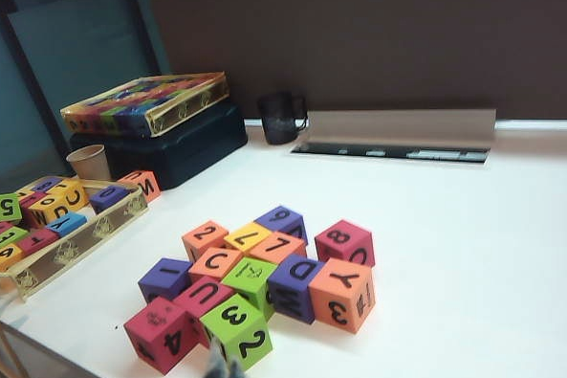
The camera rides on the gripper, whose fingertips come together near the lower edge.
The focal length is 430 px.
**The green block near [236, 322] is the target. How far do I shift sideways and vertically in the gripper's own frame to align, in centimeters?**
Left 2.6 centimeters / down 25.4 centimeters

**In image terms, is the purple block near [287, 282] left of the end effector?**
No

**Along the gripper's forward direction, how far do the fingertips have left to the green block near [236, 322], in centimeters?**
24.7 centimeters

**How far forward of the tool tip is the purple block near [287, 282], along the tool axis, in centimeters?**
29.6 centimeters

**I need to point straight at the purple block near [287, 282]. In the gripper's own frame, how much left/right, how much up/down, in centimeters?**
Right 2.5 centimeters / down 24.4 centimeters

